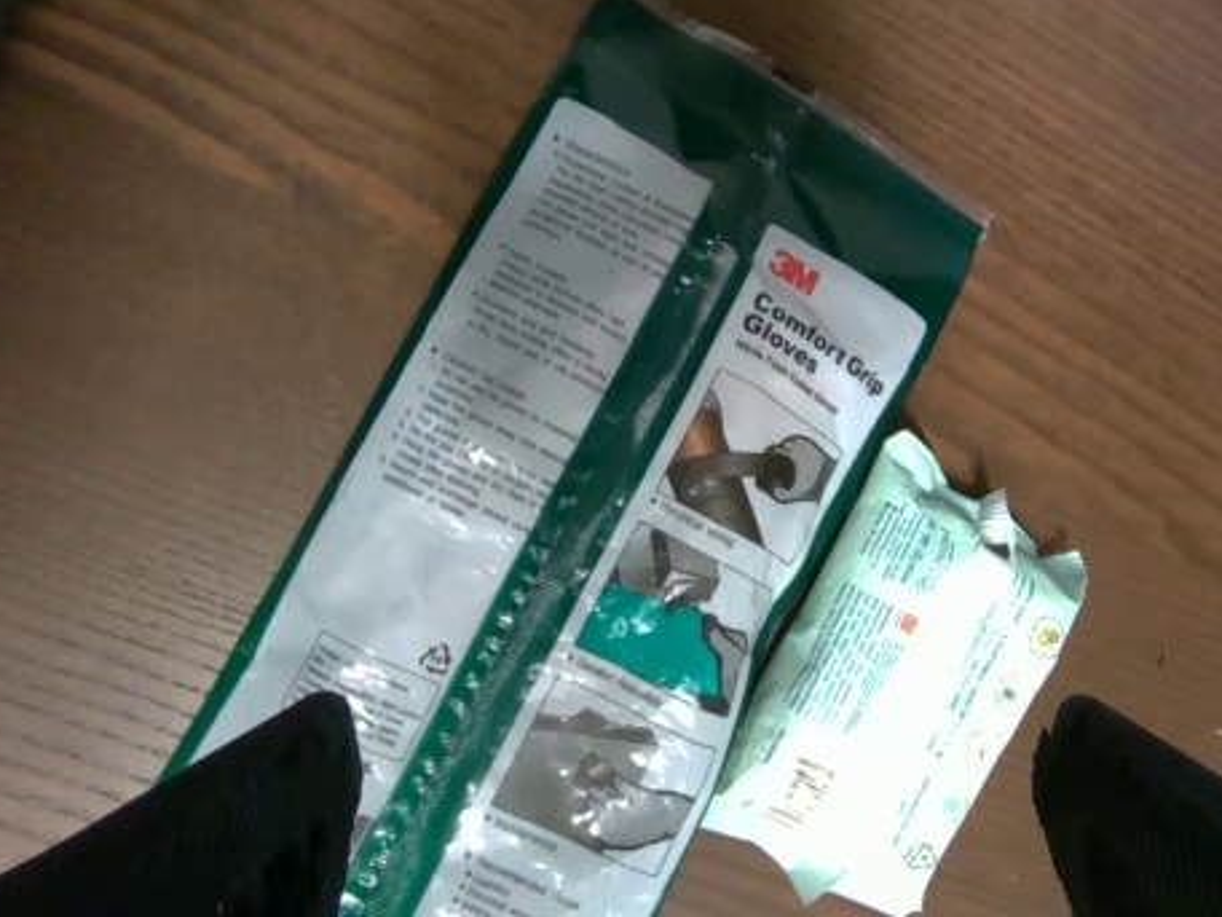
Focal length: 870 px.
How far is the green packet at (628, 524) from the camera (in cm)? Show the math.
Physical size: about 13.1 cm
Edge pixels: (380, 387), (786, 611)
Size in the image = sqrt((786 - 380)^2 + (611 - 387)^2) = 464 px
Depth = focal length * physical size / size in the image = 870 * 13.1 / 464 = 24.6 cm
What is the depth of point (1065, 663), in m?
0.295
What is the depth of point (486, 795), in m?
0.234
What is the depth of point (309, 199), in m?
0.236
